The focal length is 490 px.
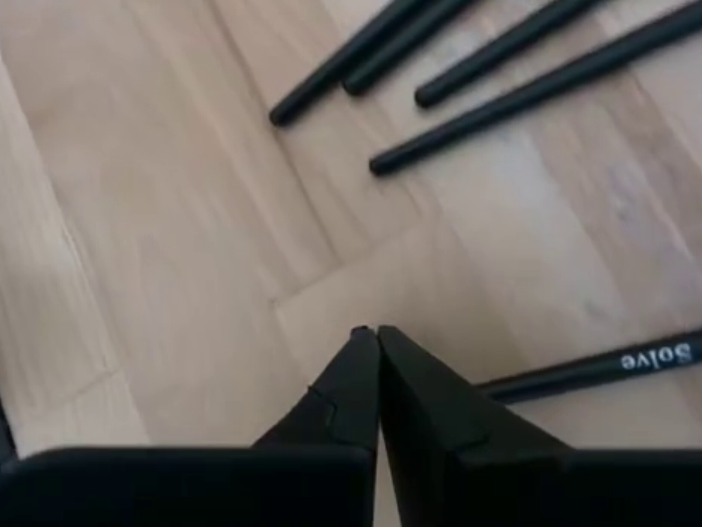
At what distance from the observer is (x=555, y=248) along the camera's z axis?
92 mm

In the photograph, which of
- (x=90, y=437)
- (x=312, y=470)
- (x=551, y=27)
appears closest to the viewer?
(x=312, y=470)

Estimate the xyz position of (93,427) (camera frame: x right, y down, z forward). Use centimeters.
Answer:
(-6.3, 4.0, 11.6)

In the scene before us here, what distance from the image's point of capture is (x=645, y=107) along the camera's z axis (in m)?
0.089

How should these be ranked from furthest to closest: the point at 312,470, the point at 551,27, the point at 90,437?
the point at 90,437, the point at 551,27, the point at 312,470

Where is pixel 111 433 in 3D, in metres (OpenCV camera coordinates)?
(-0.058, 0.041, 0.114)

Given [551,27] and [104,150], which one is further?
[104,150]

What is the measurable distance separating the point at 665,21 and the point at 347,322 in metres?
0.079

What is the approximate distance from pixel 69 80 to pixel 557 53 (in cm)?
11.3

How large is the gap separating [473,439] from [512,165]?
0.179 feet

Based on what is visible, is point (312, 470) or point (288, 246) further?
point (288, 246)

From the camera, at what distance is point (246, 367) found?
0.106 meters

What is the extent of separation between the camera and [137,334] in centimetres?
11.3

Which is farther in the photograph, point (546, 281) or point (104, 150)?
point (104, 150)

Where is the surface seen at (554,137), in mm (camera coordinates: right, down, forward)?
(38, -24, 92)

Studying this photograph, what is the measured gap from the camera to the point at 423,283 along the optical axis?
98 mm

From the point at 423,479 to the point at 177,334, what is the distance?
0.217 feet

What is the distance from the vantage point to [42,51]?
4.79 inches

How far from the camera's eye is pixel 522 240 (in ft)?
0.307

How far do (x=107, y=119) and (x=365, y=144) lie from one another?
2.59 inches

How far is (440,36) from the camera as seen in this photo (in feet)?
0.320

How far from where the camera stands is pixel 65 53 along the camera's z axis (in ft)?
0.393

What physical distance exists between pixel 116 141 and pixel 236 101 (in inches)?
1.30
